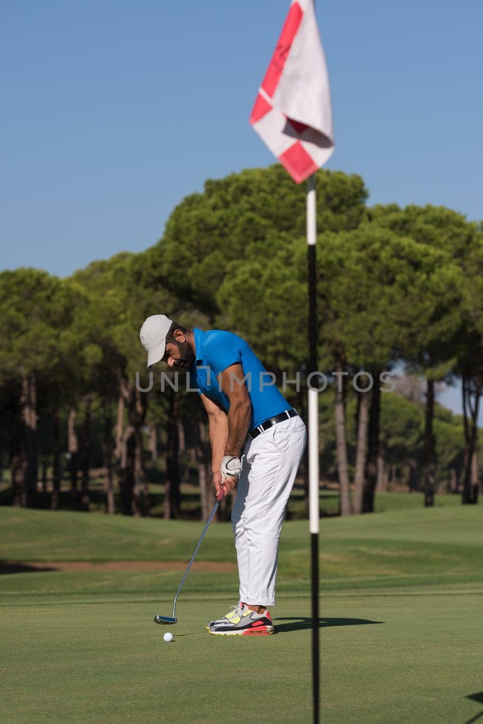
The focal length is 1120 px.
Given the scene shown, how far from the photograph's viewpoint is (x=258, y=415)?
7.76m

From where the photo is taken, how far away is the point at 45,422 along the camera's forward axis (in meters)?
75.7

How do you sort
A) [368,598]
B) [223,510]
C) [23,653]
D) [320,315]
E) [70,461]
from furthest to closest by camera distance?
[70,461], [223,510], [320,315], [368,598], [23,653]

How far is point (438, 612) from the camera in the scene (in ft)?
35.7

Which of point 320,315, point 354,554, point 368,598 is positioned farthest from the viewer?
point 320,315

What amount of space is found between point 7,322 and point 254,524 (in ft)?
154

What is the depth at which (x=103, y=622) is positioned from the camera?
30.8ft

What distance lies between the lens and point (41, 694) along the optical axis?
17.8ft

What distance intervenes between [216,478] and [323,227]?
1637 inches

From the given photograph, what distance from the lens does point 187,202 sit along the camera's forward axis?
5277 cm

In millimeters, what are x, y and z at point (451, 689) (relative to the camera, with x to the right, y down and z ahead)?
(1022, 1590, 5423)

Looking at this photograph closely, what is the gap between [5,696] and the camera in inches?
213

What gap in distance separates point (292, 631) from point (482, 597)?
635 centimetres

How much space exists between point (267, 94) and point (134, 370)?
48.4 meters

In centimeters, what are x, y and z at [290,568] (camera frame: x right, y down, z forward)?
(114, 475, 2580)

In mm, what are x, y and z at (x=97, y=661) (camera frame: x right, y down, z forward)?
(-826, 1723, 6457)

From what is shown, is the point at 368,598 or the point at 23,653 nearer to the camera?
the point at 23,653

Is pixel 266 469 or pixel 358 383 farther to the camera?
pixel 358 383

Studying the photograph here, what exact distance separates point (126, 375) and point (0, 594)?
38.9 metres

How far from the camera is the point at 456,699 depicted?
5150mm

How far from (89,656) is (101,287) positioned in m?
56.1

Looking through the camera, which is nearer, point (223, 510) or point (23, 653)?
point (23, 653)

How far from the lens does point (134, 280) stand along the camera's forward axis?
52.8 metres
